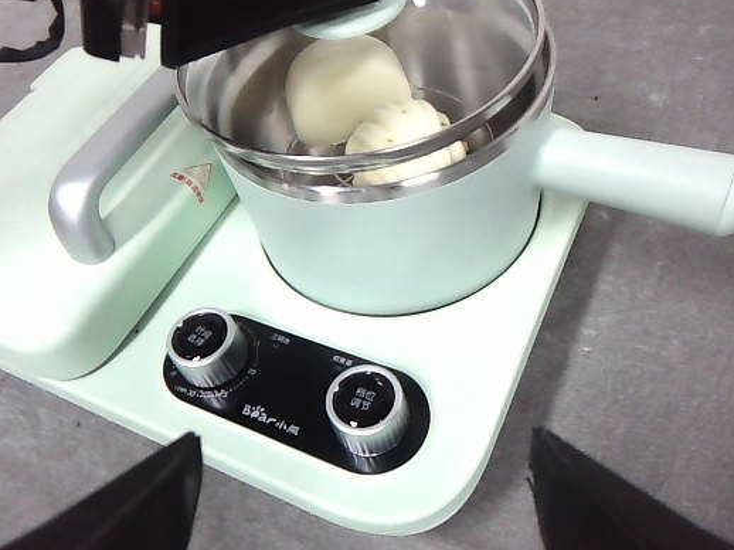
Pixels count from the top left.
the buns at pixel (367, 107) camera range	0.320 metres
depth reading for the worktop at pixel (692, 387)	0.321 metres
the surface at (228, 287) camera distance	0.336 metres
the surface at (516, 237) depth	0.306 metres
